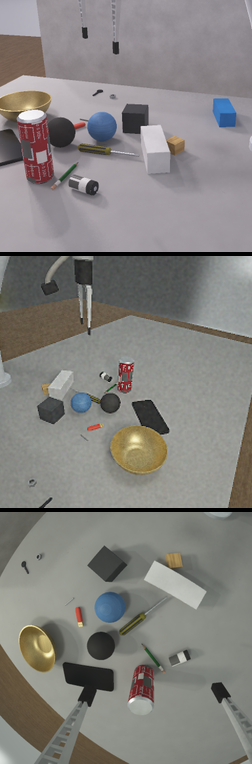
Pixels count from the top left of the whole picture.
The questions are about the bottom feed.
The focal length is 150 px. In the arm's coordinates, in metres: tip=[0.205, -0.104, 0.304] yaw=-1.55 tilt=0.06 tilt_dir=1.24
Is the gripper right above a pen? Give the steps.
Pen: at (153, 659)
Where the gripper would land: (153, 622)
Error right in the picture ~ 0.001 m
Error up in the picture ~ -0.092 m
Picture right, in the arm's axes = (cos(yaw), sin(yaw)) = (cos(-1.55), sin(-1.55)) = (0.021, -1.000)
Picture up, in the arm's axes = (-sin(yaw), cos(yaw)) = (1.000, 0.021)
Move = error right * picture right + error up * picture up = 0.001 * (0.021, -1.000) + (-0.092) * (1.000, 0.021) = (-0.092, -0.003) m
Target = tip + move = (0.205, -0.104) + (-0.092, -0.003) = (0.113, -0.107) m
Length of the move = sqrt((-0.092)**2 + (-0.003)**2) = 0.092 m
Lined up (within 0.02 m)? 0.092 >= 0.02, so no
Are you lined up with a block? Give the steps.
Block: at (175, 584)
Where the gripper would land: (153, 622)
Error right in the picture ~ 0.043 m
Error up in the picture ~ 0.089 m
Picture right, in the arm's axes = (cos(yaw), sin(yaw)) = (cos(-1.55), sin(-1.55)) = (0.021, -1.000)
Picture up, in the arm's axes = (-sin(yaw), cos(yaw)) = (1.000, 0.021)
Move = error right * picture right + error up * picture up = 0.043 * (0.021, -1.000) + 0.089 * (1.000, 0.021) = (0.090, -0.041) m
Target = tip + move = (0.205, -0.104) + (0.090, -0.041) = (0.295, -0.145) m
Length of the move = sqrt(0.090**2 + (-0.041)**2) = 0.099 m
Lined up (within 0.02 m)? 0.099 >= 0.02, so no
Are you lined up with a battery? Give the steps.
Battery: at (179, 658)
Where the gripper would land: (153, 622)
Error right in the picture ~ 0.064 m
Error up in the picture ~ -0.080 m
Picture right, in the arm's axes = (cos(yaw), sin(yaw)) = (cos(-1.55), sin(-1.55)) = (0.021, -1.000)
Picture up, in the arm's axes = (-sin(yaw), cos(yaw)) = (1.000, 0.021)
Move = error right * picture right + error up * picture up = 0.064 * (0.021, -1.000) + (-0.080) * (1.000, 0.021) = (-0.079, -0.066) m
Target = tip + move = (0.205, -0.104) + (-0.079, -0.066) = (0.126, -0.170) m
Length of the move = sqrt((-0.079)**2 + (-0.066)**2) = 0.103 m
Lined up (within 0.02 m)? 0.103 >= 0.02, so no
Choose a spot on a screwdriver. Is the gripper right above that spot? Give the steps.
Screwdriver: at (137, 619)
Where the gripper would land: (153, 622)
Error right in the picture ~ -0.035 m
Error up in the picture ~ 0.011 m
Picture right, in the arm's axes = (cos(yaw), sin(yaw)) = (cos(-1.55), sin(-1.55)) = (0.021, -1.000)
Picture up, in the arm's axes = (-sin(yaw), cos(yaw)) = (1.000, 0.021)
Move = error right * picture right + error up * picture up = -0.035 * (0.021, -1.000) + 0.011 * (1.000, 0.021) = (0.010, 0.035) m
Target = tip + move = (0.205, -0.104) + (0.010, 0.035) = (0.215, -0.069) m
Length of the move = sqrt(0.010**2 + 0.035**2) = 0.036 m
Lined up (within 0.02 m)? 0.036 >= 0.02, so no
